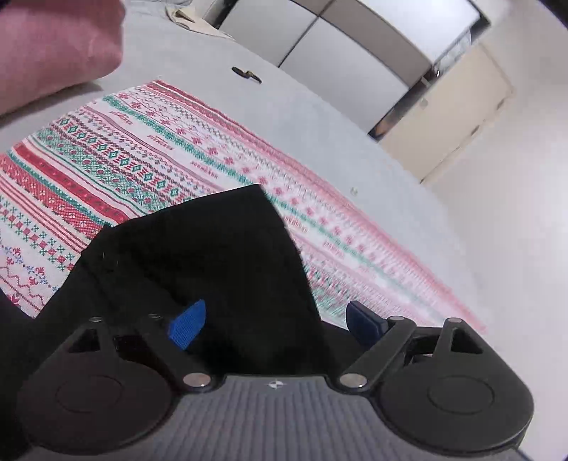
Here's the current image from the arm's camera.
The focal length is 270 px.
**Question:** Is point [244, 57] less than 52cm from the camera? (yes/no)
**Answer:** no

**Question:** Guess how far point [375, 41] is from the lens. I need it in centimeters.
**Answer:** roughly 133.6cm

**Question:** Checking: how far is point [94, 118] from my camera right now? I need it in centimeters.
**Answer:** roughly 23.7cm

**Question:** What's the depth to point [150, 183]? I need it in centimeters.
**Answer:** roughly 24.3cm

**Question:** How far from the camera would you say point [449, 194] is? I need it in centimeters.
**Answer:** roughly 209.7cm

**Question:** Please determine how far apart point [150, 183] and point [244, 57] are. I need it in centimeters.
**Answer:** roughly 83.4cm

